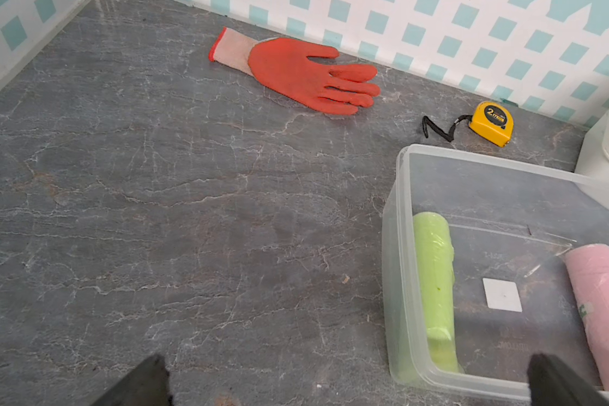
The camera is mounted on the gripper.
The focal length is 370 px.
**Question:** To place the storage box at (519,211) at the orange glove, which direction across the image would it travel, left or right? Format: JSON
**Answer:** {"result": "left"}

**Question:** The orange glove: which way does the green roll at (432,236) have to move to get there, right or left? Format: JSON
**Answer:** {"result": "left"}

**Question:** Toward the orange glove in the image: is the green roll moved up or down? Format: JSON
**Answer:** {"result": "up"}

